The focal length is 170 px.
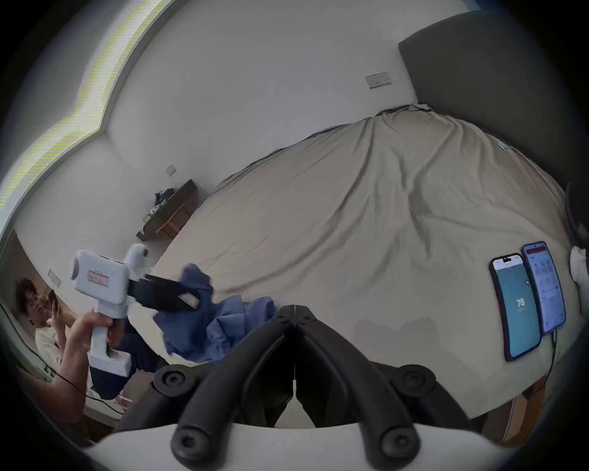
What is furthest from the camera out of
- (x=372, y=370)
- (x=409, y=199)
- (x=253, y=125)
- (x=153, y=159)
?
(x=153, y=159)

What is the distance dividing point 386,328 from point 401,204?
26.1 centimetres

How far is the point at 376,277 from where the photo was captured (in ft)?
0.851

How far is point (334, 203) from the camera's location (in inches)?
17.93

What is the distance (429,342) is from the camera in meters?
0.151

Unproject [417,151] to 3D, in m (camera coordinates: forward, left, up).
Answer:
(0.436, -0.403, 0.276)

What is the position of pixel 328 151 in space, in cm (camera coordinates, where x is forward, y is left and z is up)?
(78.5, -16.6, 41.6)

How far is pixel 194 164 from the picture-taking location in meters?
1.540

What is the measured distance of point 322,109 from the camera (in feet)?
3.468

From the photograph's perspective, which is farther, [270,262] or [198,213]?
[198,213]

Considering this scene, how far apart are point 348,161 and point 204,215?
0.973 metres

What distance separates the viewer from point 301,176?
698mm

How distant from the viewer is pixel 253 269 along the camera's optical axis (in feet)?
1.404

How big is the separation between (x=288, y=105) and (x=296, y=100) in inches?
3.02

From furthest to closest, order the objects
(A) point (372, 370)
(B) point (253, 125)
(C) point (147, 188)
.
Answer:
(C) point (147, 188)
(B) point (253, 125)
(A) point (372, 370)

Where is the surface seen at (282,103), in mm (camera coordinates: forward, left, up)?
(1063, 92, 995)

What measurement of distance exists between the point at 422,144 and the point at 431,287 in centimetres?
53.2

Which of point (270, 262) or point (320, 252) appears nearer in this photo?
point (320, 252)

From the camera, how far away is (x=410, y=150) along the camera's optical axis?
1.504 ft

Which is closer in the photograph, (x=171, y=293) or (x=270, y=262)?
(x=171, y=293)

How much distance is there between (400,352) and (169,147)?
222.8 cm

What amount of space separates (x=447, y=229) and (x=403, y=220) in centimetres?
9.3

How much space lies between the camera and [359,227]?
1.159 ft
